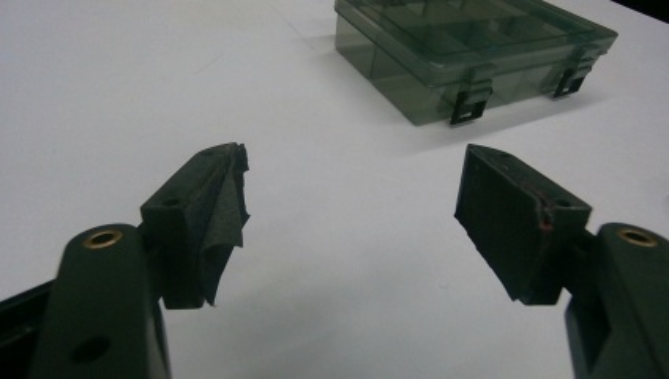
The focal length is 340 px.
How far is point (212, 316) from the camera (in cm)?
13.4
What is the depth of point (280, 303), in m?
0.141
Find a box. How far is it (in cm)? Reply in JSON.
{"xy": [474, 54], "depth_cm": 22.2}
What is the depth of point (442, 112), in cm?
24.0
